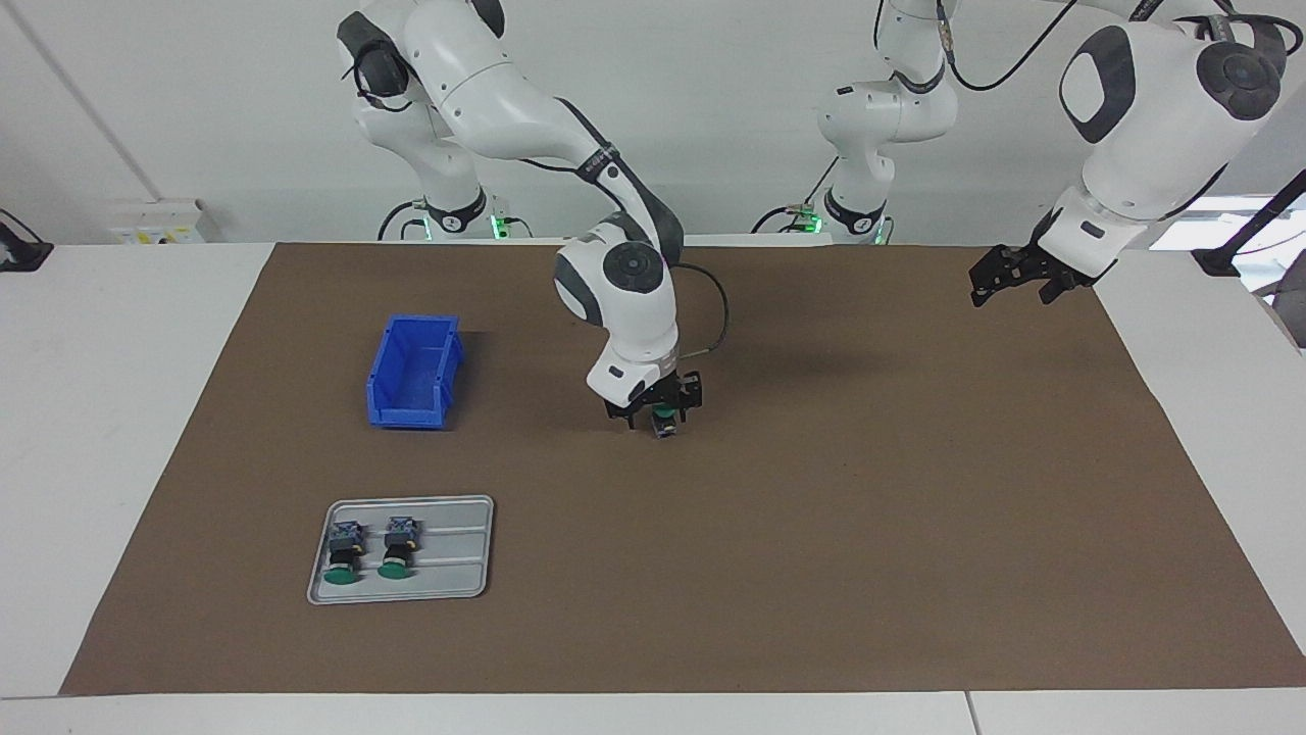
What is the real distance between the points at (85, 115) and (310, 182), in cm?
52.1
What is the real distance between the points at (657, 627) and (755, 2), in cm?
138.6
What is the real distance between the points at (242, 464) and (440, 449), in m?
0.294
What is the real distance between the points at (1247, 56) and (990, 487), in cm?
62.5
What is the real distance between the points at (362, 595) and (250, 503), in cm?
23.7
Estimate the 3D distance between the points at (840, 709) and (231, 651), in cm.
77.1
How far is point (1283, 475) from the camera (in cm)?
98.6
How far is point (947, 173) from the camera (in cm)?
190.2
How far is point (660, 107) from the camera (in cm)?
168.8
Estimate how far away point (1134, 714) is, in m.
0.781
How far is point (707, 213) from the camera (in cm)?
200.0
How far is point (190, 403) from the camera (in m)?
1.013
